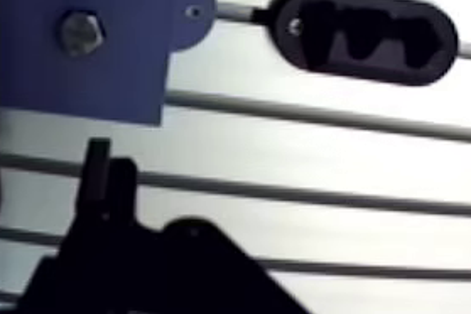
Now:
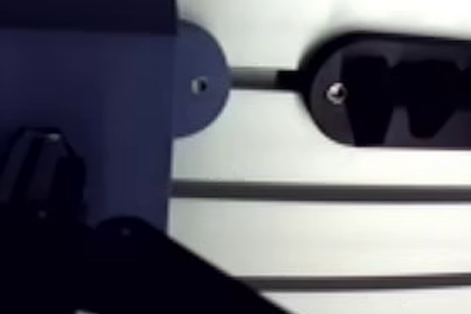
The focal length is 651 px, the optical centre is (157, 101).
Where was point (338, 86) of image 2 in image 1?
[296, 21]
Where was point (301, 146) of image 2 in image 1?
[266, 69]
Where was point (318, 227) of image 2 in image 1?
[277, 141]
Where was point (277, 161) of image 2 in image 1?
[248, 81]
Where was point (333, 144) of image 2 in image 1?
[290, 68]
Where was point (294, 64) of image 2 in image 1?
[265, 4]
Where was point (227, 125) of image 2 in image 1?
[210, 48]
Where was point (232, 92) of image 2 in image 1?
[216, 21]
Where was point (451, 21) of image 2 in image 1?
out of view
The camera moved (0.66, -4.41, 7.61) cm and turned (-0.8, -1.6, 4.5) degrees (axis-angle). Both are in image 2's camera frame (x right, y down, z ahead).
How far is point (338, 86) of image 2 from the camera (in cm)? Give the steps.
Match in image 1: (296, 21)
Lens distortion: too large to triangulate
Depth ≈ 24.0 cm
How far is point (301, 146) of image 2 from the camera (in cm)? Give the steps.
Match in image 1: (266, 69)
Lens distortion: small
Without the rotation = (266, 69) rotated by (0.8, 1.6, -4.5) degrees = (282, 50)
Disparity in y = 50 − 146 = -96 px
Pixels from centre = 50 − 101 = -51 px
Depth = (focal length × move down − pixels from centre × move ahead) ÷ disparity = (651 × (-4.41) − (-51) × 7.61) ÷ (-96) = (-2870.91 − (-388.11)) ÷ (-96) = -2482.8 ÷ (-96) = 25.9 cm
